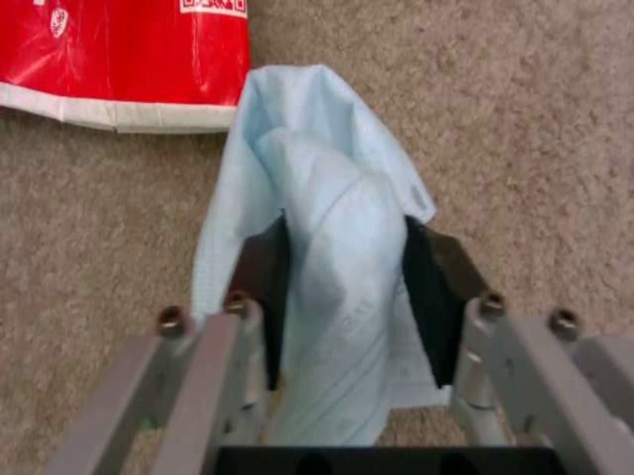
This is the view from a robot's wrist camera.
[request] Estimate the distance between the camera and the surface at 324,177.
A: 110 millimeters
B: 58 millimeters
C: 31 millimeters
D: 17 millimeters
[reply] A
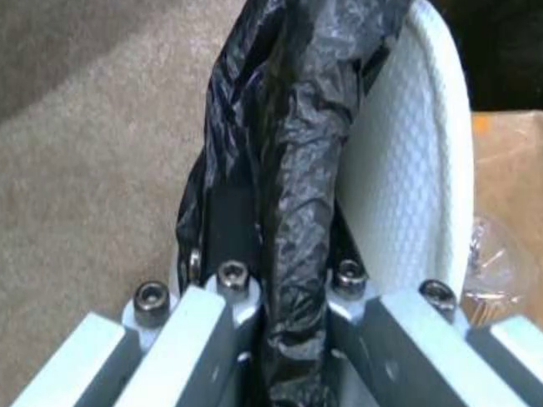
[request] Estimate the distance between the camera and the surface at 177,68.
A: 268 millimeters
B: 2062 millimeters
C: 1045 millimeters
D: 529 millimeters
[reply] D
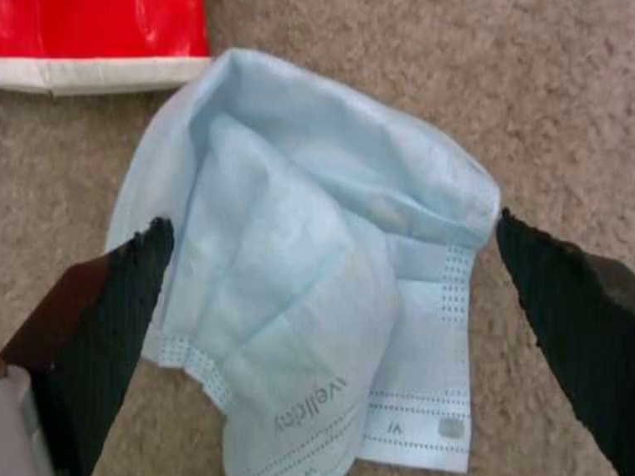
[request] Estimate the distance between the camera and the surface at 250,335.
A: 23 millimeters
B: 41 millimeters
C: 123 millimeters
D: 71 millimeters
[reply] C
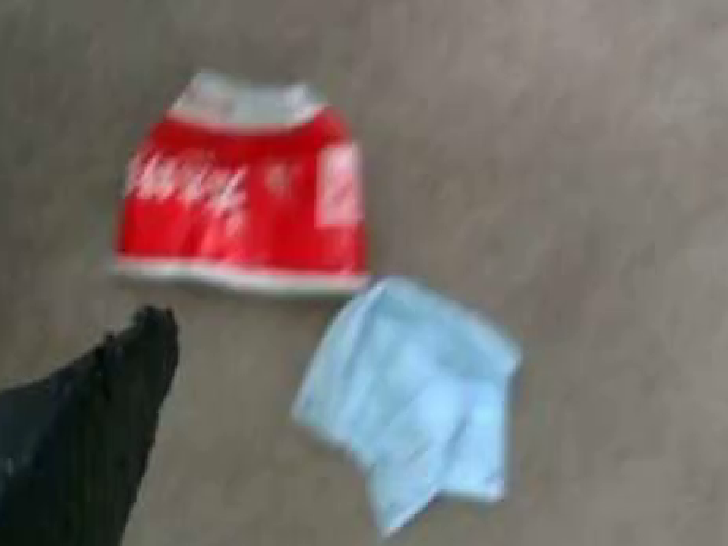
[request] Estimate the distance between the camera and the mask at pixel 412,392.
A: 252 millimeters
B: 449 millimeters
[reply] B
